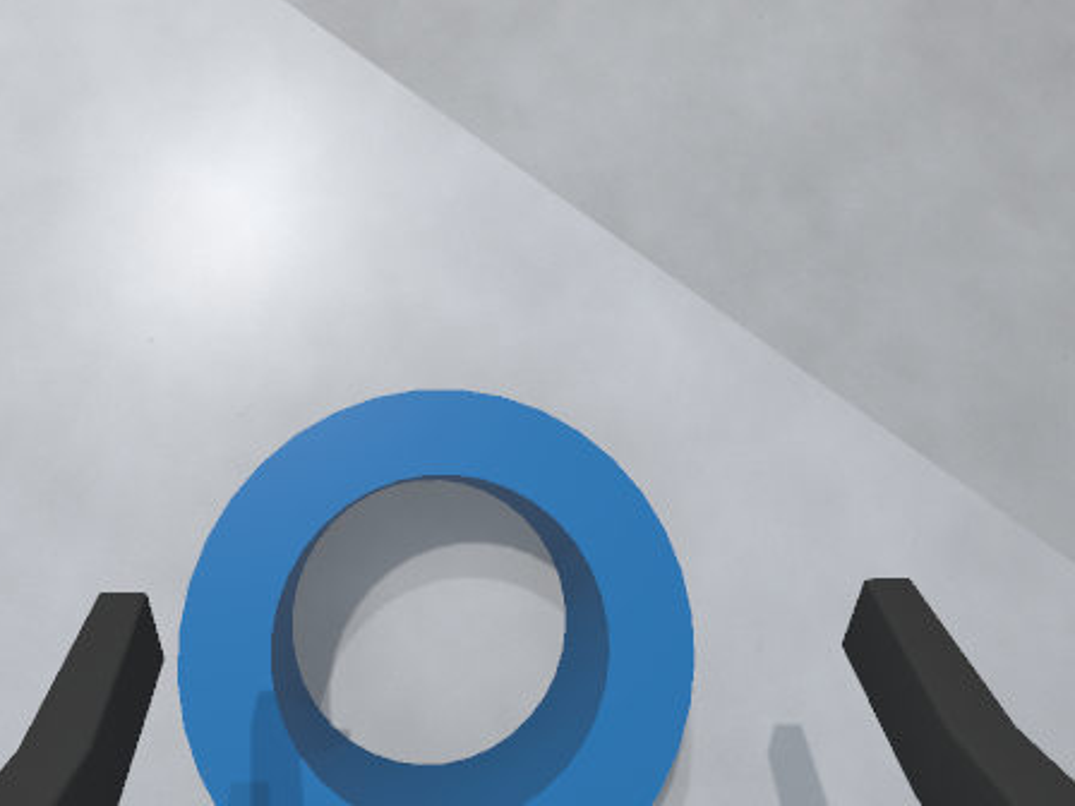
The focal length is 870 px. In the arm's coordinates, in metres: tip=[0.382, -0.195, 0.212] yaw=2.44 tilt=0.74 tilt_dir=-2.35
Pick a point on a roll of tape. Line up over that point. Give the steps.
Roll of tape: at (603, 579)
Spot straight below the gripper: (449, 567)
Offset right in the image: about 0.032 m
Offset up in the image: about -0.001 m
Image right, in the arm's axes = (cos(yaw), sin(yaw)) = (cos(2.44), sin(2.44)) = (-0.764, 0.645)
Image up, in the arm's axes = (-sin(yaw), cos(yaw)) = (-0.645, -0.764)
Move = offset right * image right + offset up * image up = 0.032 * (-0.764, 0.645) + (-0.001) * (-0.645, -0.764) = (-0.024, 0.021) m
Goal = tip + move = (0.382, -0.195) + (-0.024, 0.021) = (0.358, -0.174) m
Length of the move = sqrt((-0.024)^2 + 0.021^2) = 0.032 m
Lined up before moving (within 0.02 m)? 0.032 >= 0.02, so no
